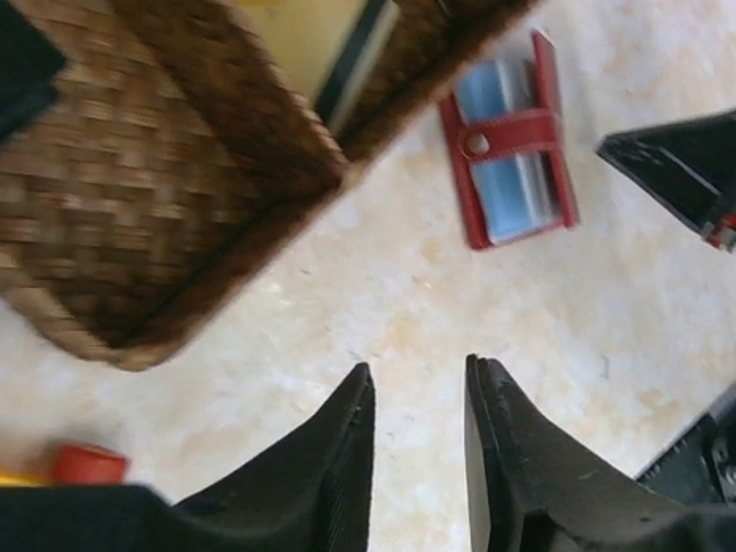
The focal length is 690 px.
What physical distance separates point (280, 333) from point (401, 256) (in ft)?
0.258

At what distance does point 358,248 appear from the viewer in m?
0.354

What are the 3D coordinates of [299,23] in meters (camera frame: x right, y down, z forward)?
(-0.032, -0.122, 0.336)

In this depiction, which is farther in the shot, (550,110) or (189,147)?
(550,110)

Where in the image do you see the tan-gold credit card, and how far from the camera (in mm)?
(317, 16), 341 mm

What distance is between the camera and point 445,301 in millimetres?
381

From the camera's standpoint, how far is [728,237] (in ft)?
1.122

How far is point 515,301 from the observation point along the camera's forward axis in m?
0.407

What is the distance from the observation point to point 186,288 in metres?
0.297

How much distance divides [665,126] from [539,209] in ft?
0.290

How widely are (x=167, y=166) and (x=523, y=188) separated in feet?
0.588

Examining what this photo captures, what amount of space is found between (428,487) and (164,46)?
25.2 cm

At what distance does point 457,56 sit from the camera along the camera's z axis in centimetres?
33.4

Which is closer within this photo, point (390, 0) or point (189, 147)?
point (189, 147)

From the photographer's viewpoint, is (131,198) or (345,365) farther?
(345,365)

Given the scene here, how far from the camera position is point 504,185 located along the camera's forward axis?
0.372 m

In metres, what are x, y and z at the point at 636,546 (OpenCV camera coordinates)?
(0.018, 0.018, 0.044)

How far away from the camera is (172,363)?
0.999 ft
